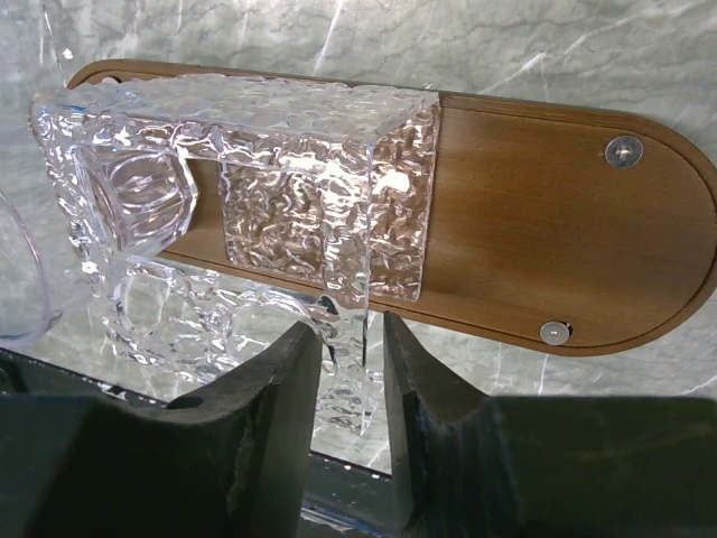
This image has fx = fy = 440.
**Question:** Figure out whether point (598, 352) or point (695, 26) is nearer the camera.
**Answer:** The nearer one is point (695, 26).

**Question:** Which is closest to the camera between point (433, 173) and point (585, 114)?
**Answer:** Going with point (585, 114).

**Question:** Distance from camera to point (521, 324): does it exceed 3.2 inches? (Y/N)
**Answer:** Y

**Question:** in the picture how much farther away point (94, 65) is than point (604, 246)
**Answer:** 1.7 inches behind.

